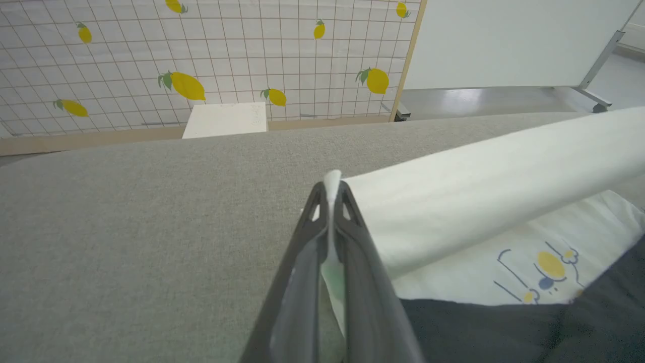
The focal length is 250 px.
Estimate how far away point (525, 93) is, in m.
1.290
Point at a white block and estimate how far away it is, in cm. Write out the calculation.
Position in the image: (224, 120)
Endpoints: (187, 122), (266, 115)
Size in the image = sqrt((266 - 187)^2 + (122 - 115)^2) = 79 px
Actual size: about 22.7 cm
Distance from the camera = focal length * actual size / size in the image = 250 * 22.7 / 79 = 71.8 cm
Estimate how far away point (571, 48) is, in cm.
107.8
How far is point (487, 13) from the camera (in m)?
0.911
